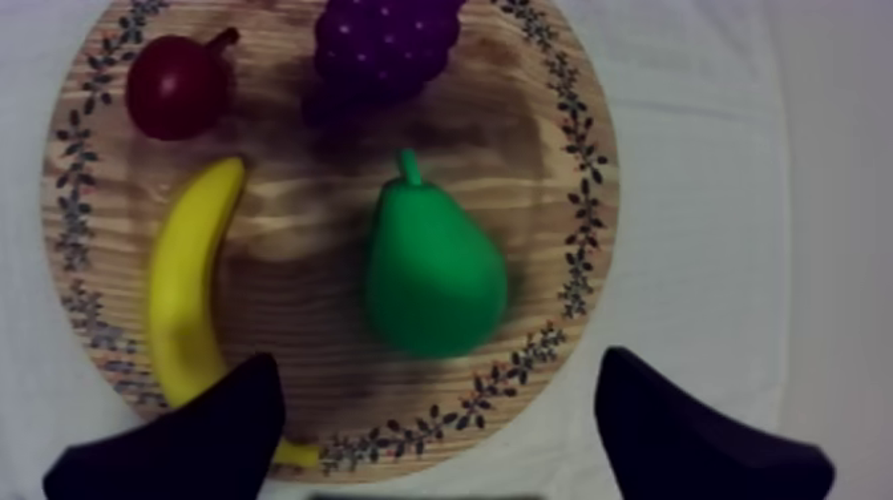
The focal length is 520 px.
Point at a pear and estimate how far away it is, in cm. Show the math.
Location: (439, 277)
Edges: (426, 356), (450, 197)
Apparent size = √((450 - 426)² + (356 - 197)²) = 161 px
Physical size ≈ 6.8 cm
Distance from the camera = focal length · physical size / apparent size = 520 · 6.8 / 161 = 22.0 cm
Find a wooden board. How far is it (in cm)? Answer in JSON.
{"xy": [506, 129], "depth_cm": 26.3}
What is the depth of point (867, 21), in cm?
26.6
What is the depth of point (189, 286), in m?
0.19
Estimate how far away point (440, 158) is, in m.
0.25
